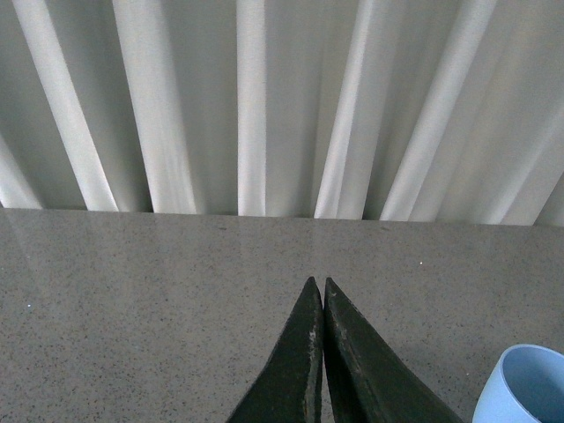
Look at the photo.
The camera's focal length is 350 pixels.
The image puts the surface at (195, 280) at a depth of 0.50 m.
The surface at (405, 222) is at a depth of 0.64 m.
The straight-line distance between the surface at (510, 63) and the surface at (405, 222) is 0.29 m.
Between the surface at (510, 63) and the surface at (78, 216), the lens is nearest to the surface at (510, 63).
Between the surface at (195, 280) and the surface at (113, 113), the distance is 0.29 m.
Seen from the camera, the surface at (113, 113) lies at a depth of 0.54 m.
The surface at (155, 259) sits 0.53 m from the camera.
